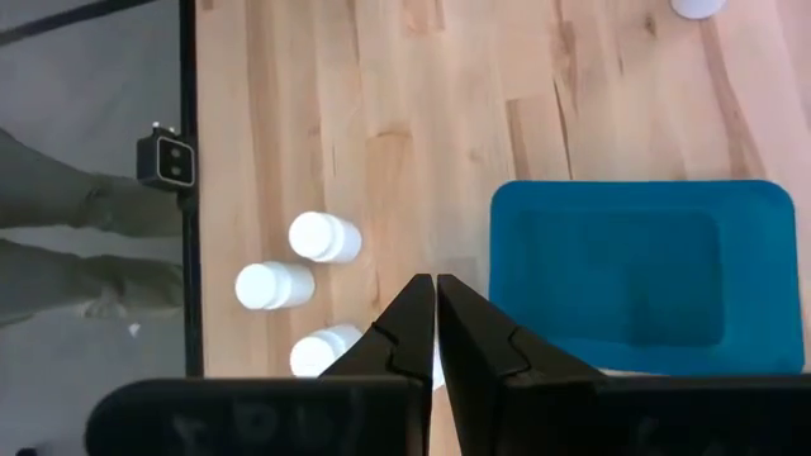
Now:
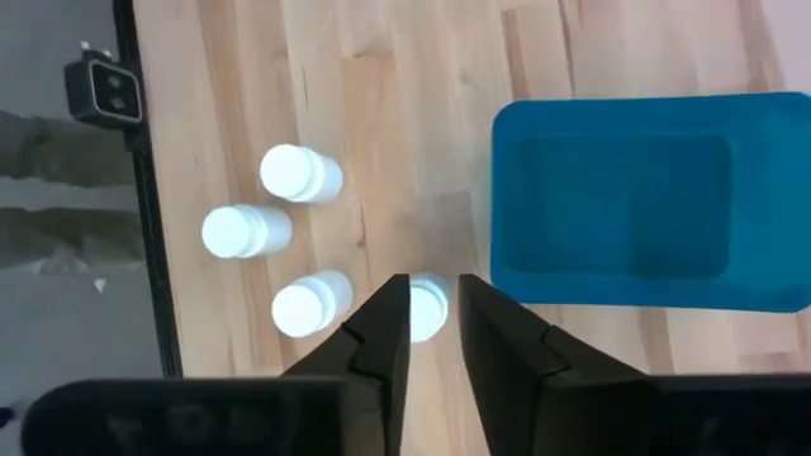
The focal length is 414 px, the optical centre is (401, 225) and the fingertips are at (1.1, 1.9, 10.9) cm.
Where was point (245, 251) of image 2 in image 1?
[271, 303]
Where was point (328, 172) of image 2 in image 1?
[348, 237]
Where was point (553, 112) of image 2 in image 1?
[550, 189]
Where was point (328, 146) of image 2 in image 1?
[351, 212]
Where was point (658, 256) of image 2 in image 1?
[655, 324]
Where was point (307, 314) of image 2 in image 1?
[321, 364]
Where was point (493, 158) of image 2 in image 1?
[496, 228]
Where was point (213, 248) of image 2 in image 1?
[243, 300]
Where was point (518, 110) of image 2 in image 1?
[517, 188]
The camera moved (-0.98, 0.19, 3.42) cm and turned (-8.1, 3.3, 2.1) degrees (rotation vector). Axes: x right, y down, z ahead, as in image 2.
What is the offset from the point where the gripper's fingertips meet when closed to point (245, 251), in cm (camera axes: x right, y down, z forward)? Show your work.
Match in image 1: (271, 303)
Lens distortion: small
With the camera's turn undone = (271, 303) rotated by (8.1, -3.3, -2.1) degrees = (249, 250)
Parallax in x = 249 − 245 = 4 px, too small to triangulate
Depth by eye ≈ 28.7 cm
Right of the camera = (x − centre x) × depth / focal length = (245 − 401) × 28.7 / 414 = -10.8 cm
Down from the camera = (y − centre y) × depth / focal length = (251 − 225) × 28.7 / 414 = 1.8 cm
From the fingertips = (right, down, depth) − fingertips = (-10.8, 1.8, 28.7) − (1.1, 1.9, 10.9) = (-11.9, -0.1, 17.8) cm
Is that point where the fingertips would close? no
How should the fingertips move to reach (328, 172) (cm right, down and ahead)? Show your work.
Match in image 1: (348, 237)
Lens distortion: small
With the camera's turn undone = (348, 237) rotated by (8.1, -3.3, -2.1) degrees = (323, 181)
Parallax in y = 181 − 172 = 9 px, too small to triangulate
Depth by eye ≈ 30.6 cm
Right of the camera = (x − centre x) × depth / focal length = (328 − 401) × 30.6 / 414 = -5.4 cm
Down from the camera = (y − centre y) × depth / focal length = (172 − 225) × 30.6 / 414 = -3.9 cm
From the fingertips = (right, down, depth) − fingertips = (-5.4, -3.9, 30.6) − (1.1, 1.9, 10.9) = (-6.5, -5.8, 19.7) cm
Is that point where the fingertips would close? no
